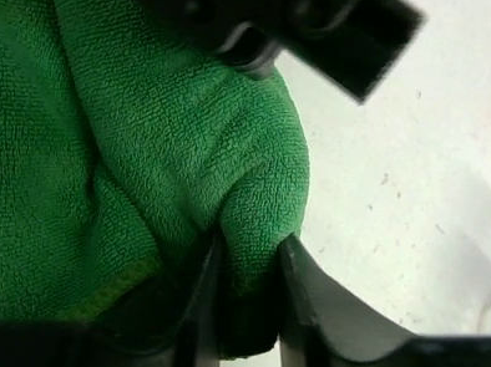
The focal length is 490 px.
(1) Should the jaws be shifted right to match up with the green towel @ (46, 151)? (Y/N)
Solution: N
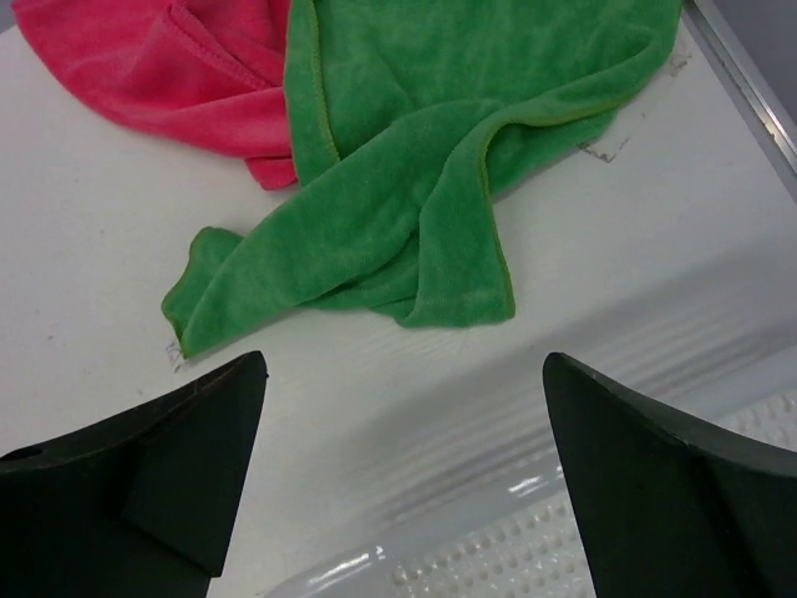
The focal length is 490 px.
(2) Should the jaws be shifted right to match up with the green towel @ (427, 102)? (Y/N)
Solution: Y
